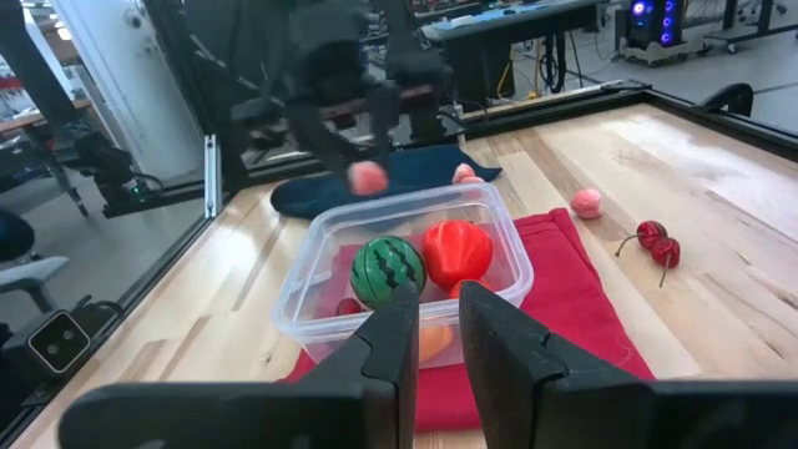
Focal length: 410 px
[request] Which way — left or right — should the gripper slide to line up with the red toy fruit at pixel [455, 245]?
[reply] right
[request] Is the green striped toy melon past the 100 mm mark from the gripper's fingertips when measured in a straight line?
[reply] yes
